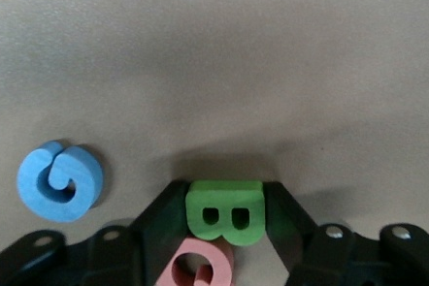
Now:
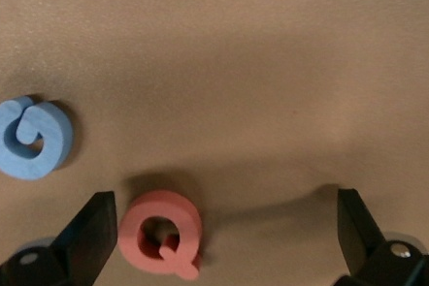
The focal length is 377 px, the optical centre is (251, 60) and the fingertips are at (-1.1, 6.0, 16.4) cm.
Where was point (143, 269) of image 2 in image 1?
out of view
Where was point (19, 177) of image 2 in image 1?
[55, 220]
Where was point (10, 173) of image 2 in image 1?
[45, 216]
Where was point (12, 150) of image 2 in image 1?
[45, 196]
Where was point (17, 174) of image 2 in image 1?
[53, 217]
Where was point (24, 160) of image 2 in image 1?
[58, 204]
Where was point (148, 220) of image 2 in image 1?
[182, 255]
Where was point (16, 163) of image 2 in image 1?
[50, 207]
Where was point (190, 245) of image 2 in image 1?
[224, 279]
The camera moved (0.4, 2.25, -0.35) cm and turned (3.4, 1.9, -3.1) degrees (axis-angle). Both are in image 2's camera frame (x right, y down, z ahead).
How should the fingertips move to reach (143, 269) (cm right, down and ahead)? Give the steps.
In image 1: out of view, so can't triangulate
Depth ≈ 14.5 cm
Right of the camera = (x - centre x) × depth / focal length = (143 - 251) × 14.5 / 377 = -4.2 cm
Down from the camera = (y - centre y) × depth / focal length = (269 - 60) × 14.5 / 377 = 8.0 cm
Offset = (right, down, depth) - fingertips = (-4.2, 8.0, 14.5) - (-1.1, 6.0, 16.4) = (-3.1, 2.0, -1.9) cm
Between the fingers? no
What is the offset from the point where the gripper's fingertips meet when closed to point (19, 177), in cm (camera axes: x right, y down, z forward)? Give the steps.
In image 1: (55, 220)
Lens distortion: small
Without the rotation = (55, 220) rotated by (-3.4, -1.9, 3.1) degrees = (24, 239)
Disparity in y = 239 - 177 = 62 px
Pixels from centre = 239 - 60 = 179 px
Depth = (focal length × move down - pixels from centre × move ahead) / disparity = (377 × 2.25 - 179 × (-0.35)) / 62 = (848.25 - (-62.65)) / 62 = 910.9 / 62 = 14.7 cm
Right of the camera ≈ -9.2 cm
Down from the camera ≈ 4.6 cm
Offset = (right, down, depth) - fingertips = (-9.2, 4.6, 14.7) - (-1.1, 6.0, 16.4) = (-8.1, -1.4, -1.7) cm
Between the fingers? no
